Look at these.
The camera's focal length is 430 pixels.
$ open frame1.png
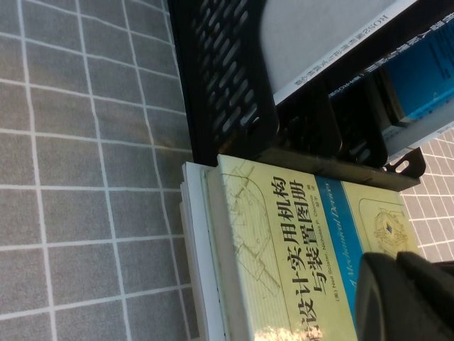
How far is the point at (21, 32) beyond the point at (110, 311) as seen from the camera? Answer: Around 0.051m, I think.
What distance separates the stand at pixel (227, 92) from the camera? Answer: Roughly 0.381m.
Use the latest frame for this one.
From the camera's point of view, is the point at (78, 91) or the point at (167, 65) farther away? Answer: The point at (167, 65) is deeper.
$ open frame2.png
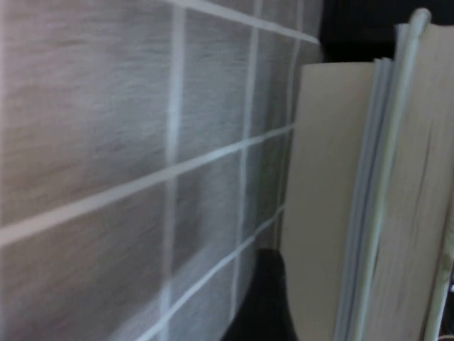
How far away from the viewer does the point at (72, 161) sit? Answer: It's about 0.086m away.
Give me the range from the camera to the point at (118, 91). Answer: Close to 0.096m.
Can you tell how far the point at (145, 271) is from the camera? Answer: Roughly 0.113m.
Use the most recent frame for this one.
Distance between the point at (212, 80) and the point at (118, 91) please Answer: I get 0.039m.
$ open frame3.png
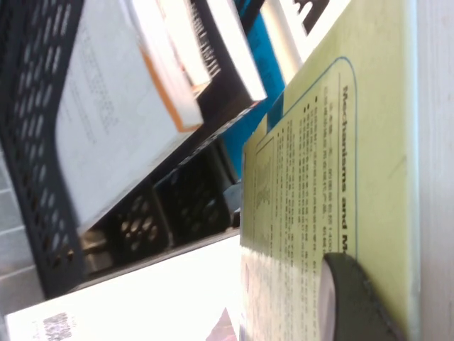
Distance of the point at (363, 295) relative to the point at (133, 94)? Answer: My estimate is 0.201m.
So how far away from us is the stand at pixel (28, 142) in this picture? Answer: I'd estimate 0.407m.
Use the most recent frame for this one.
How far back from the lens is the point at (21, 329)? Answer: Estimated at 0.350m.
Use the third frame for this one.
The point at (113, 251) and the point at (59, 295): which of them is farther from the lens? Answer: That would be the point at (113, 251).
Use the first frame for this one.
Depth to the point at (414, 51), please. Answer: Around 0.435m.
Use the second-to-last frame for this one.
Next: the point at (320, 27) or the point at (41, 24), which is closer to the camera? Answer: The point at (41, 24).
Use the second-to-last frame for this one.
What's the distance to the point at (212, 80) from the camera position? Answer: 0.128m or so.
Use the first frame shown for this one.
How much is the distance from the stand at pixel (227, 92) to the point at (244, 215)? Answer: Roughly 0.123m in a straight line.
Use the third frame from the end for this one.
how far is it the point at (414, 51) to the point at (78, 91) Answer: approx 0.326m
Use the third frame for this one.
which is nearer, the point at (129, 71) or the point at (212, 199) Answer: The point at (129, 71) is in front.
